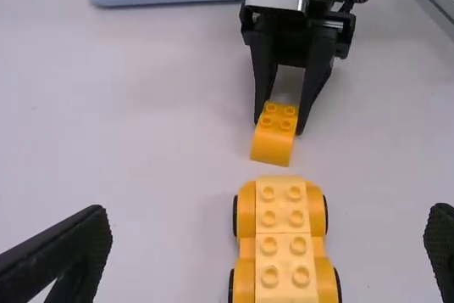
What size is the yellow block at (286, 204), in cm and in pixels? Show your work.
Physical span ≈ 3.1 cm
Endpoints: (256, 205), (307, 204)
Apparent span = √((307 − 256)² + (205 − 204)²) = 51 px
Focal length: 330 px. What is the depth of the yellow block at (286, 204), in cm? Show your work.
Distance from the camera = focal length × physical span ÷ apparent span = 330 × 3.1 ÷ 51 = 20.1 cm
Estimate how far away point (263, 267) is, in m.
0.171
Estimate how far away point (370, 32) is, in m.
0.419
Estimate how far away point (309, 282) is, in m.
0.167
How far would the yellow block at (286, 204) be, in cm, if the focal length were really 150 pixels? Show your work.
Distance from the camera = focal length × physical span ÷ apparent span = 150 × 3.1 ÷ 51 = 9.1 cm
